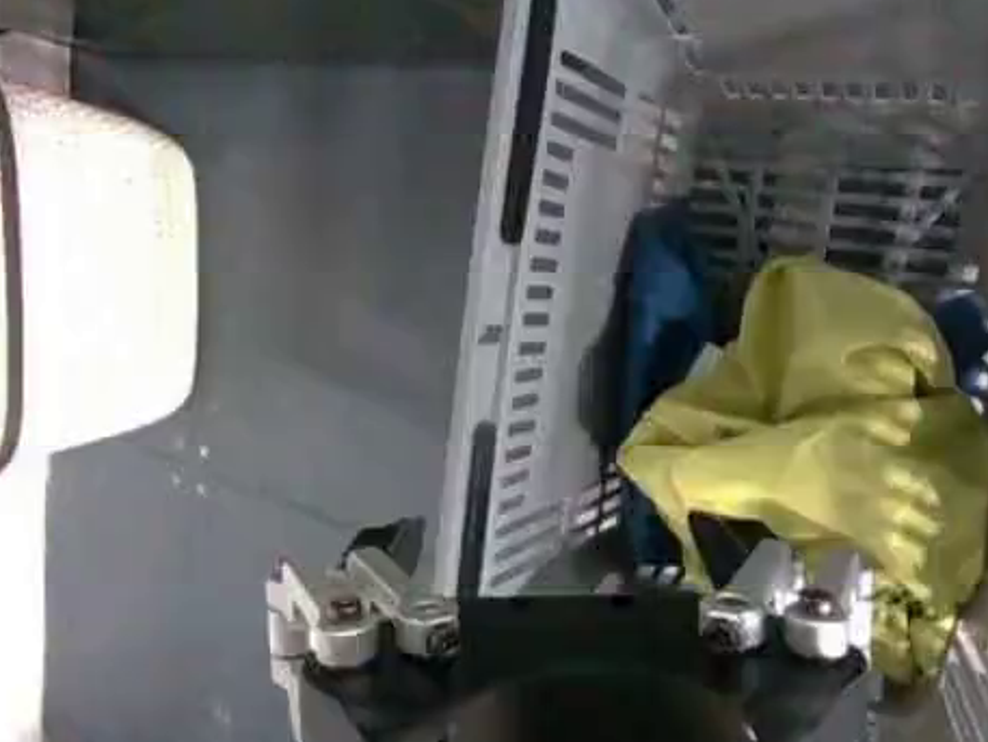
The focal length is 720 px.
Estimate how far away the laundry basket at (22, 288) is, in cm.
55.4
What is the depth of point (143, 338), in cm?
64.6
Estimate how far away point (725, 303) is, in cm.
45.8
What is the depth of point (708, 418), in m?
0.371
